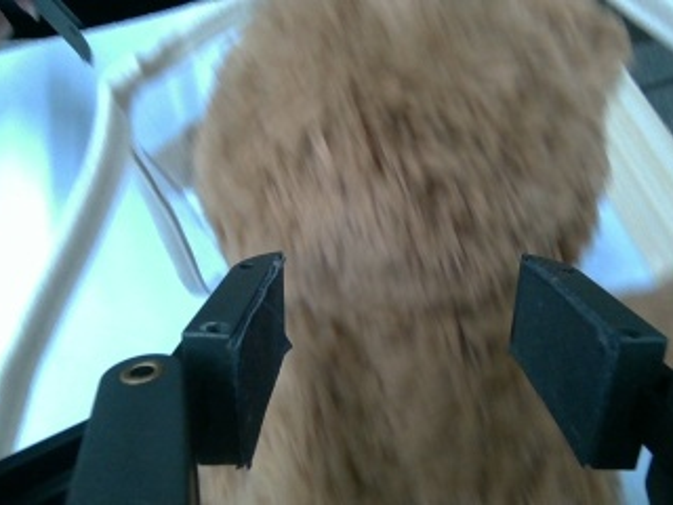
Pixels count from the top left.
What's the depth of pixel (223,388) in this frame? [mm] 70 millimetres
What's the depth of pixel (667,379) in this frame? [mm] 67 millimetres
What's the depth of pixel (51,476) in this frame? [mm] 64 millimetres
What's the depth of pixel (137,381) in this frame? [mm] 64 millimetres
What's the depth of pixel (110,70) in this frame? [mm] 418 millimetres
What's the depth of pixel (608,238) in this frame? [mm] 311 millimetres
